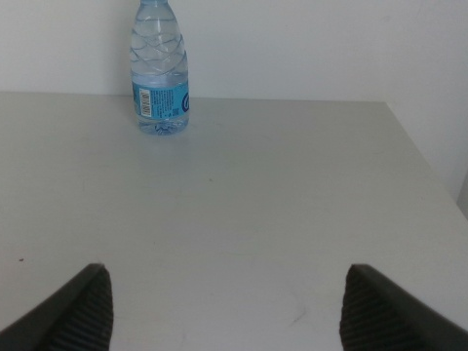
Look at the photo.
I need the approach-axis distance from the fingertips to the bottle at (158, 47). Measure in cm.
About 40.3 cm
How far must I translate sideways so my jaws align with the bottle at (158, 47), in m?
Left by 0.060 m
